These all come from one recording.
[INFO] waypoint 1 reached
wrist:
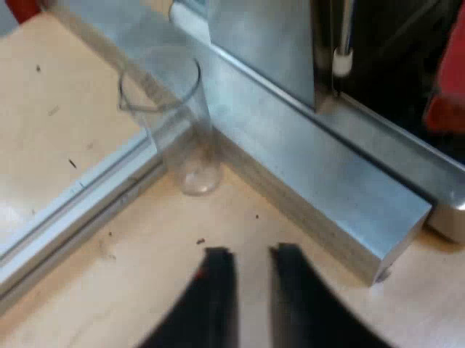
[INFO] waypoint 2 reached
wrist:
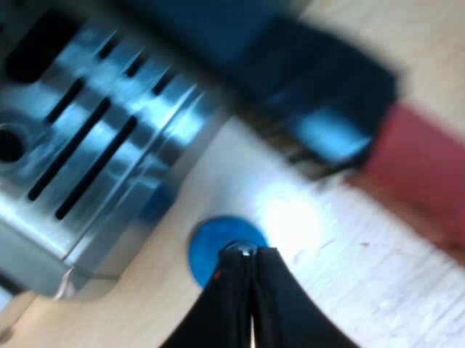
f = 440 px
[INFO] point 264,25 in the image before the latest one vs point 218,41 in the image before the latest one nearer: point 264,25 in the image before the latest one
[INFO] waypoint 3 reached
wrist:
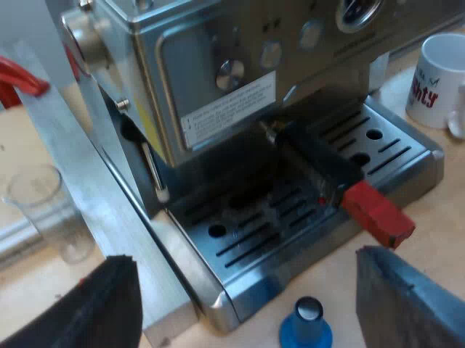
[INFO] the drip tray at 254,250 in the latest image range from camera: 44cm
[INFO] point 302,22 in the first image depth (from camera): 27cm
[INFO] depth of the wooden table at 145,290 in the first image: 33cm
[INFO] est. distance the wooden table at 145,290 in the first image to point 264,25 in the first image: 21cm
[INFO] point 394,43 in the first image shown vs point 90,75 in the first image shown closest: point 394,43 in the first image shown
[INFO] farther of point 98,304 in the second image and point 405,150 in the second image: point 98,304 in the second image
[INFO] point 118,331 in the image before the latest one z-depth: 26cm
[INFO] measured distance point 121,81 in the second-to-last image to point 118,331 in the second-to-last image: 15cm
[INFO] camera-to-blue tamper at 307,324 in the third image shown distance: 38cm
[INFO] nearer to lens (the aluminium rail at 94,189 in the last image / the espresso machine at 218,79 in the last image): the espresso machine
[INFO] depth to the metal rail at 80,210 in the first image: 34cm
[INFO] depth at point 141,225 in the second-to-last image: 24cm
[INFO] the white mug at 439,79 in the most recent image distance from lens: 55cm
